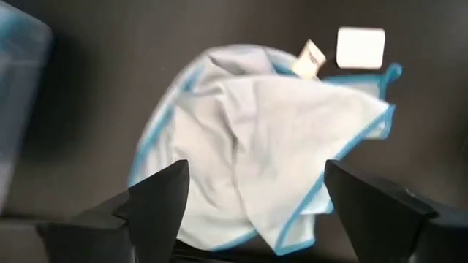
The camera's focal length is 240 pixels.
Prompt: Would turning the camera right reduce the error in centring the white paper-like tag near x=309, y=62?
a: yes
b: no
Response: a: yes

Prompt: Suppose the arm on whichever side of the frame is closer handles the white paper-like tag near x=309, y=62. Is that the left-side arm?
a: no
b: yes
Response: a: no

